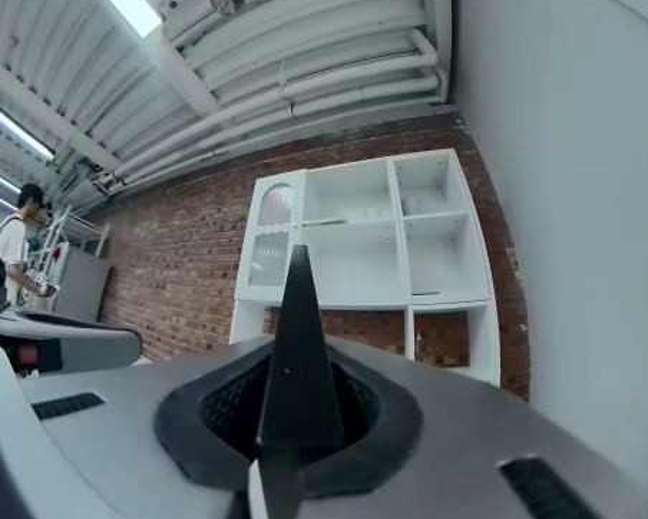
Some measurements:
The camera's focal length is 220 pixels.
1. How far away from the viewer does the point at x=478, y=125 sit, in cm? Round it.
approx. 106 cm
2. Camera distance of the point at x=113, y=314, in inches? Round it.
approx. 62 in
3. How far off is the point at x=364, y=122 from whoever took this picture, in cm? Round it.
approx. 142 cm
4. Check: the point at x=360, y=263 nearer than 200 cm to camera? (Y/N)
Y
